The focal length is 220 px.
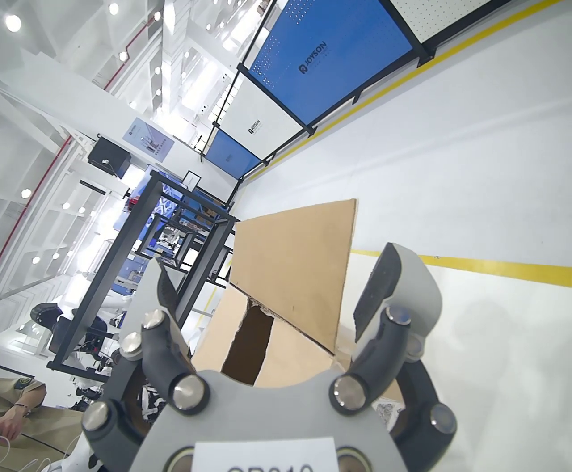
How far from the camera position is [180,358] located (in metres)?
0.068

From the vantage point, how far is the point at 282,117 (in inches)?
109.89

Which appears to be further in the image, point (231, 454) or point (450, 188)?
point (450, 188)

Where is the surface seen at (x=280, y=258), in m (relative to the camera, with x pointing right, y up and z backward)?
(0.004, -0.024, -0.266)

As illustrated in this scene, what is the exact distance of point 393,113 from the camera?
1553 mm

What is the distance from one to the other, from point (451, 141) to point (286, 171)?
6.552ft

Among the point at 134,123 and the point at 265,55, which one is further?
the point at 134,123

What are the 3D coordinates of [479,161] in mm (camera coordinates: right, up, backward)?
(897, 352, -871)

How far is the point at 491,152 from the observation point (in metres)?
0.841

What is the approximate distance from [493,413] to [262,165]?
4.022 meters

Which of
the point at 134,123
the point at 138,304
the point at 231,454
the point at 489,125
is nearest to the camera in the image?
the point at 231,454

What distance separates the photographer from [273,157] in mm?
3641

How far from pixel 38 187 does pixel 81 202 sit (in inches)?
33.57

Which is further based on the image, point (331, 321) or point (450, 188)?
point (450, 188)

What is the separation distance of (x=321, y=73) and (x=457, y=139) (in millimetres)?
1620

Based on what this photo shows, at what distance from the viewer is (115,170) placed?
319.6 cm

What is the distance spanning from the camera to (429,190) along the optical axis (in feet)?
3.338

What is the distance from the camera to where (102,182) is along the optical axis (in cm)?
431.9

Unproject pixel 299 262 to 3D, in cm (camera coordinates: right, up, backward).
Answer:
(2.4, -2.5, -22.7)

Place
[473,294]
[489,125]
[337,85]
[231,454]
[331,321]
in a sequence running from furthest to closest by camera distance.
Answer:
1. [337,85]
2. [489,125]
3. [473,294]
4. [331,321]
5. [231,454]

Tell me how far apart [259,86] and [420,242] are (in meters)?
2.540

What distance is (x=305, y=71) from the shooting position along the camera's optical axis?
2.093 metres

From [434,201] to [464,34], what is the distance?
4.803ft
